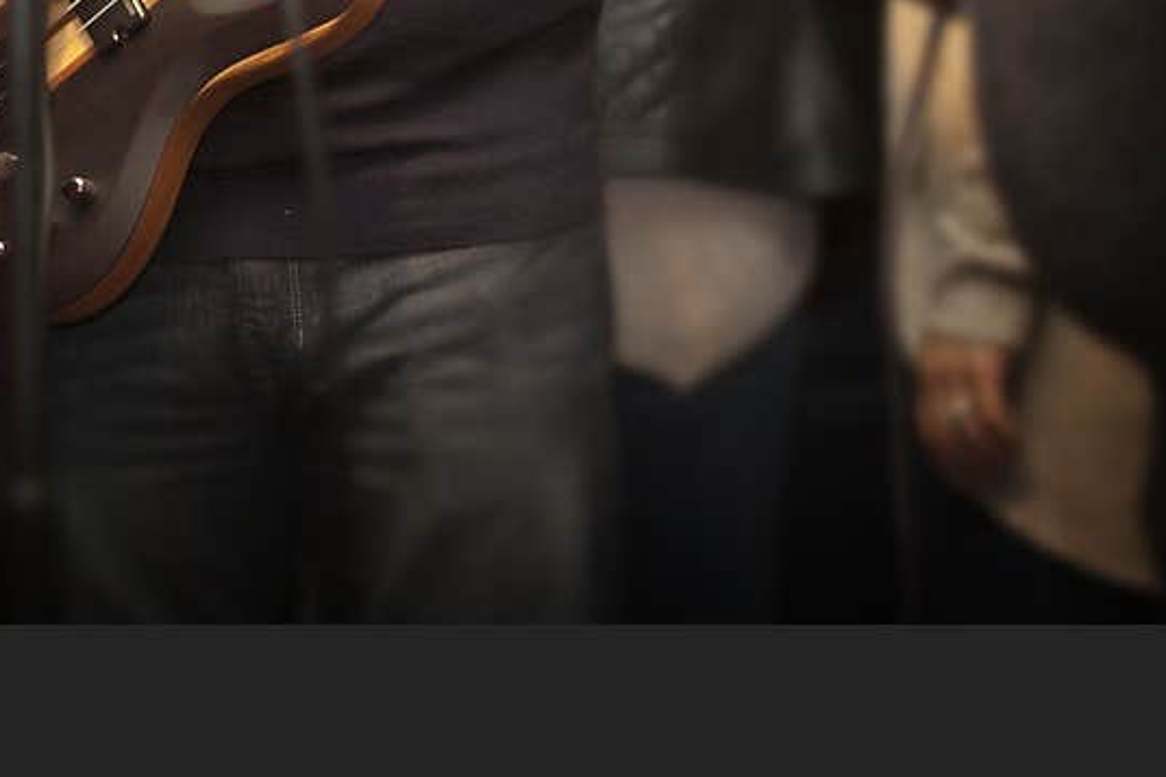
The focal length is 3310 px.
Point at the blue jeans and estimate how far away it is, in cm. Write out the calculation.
Pixel: (344, 440)
Endpoints: (57, 466), (610, 414)
Size in pixels = √((610 - 57)² + (466 - 414)²) = 555 px
True size ≈ 34.7 cm
Depth = focal length × true size / size in pixels = 3310 × 34.7 / 555 = 206.9 cm
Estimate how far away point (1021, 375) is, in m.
2.135
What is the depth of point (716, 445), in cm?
214.7
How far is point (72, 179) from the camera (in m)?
2.020
